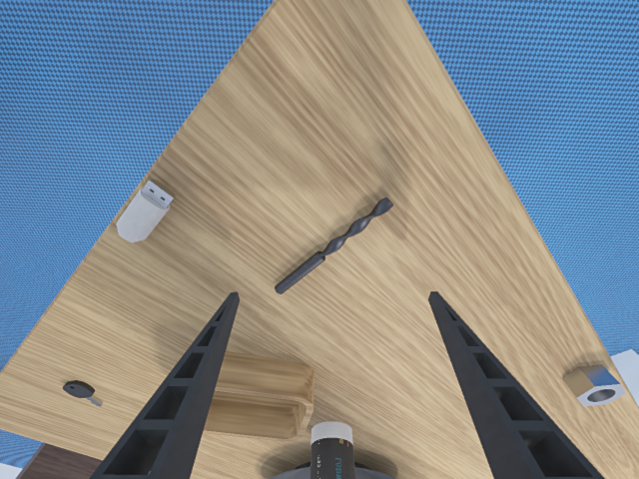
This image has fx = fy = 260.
the tray at pixel (260, 409) to the nut at pixel (591, 382) dist: 11.4 inches
line length the plug at pixel (145, 212) to the key at pixel (82, 391): 9.3 inches
foreground pick, the key at pixel (82, 391) vs the spot at (237, 246): The spot at (237, 246)
closest between the plug at pixel (145, 212) and the nut at pixel (591, 382): The plug
dist the spot at (237, 246) to the spot at (67, 141): 50.1 inches
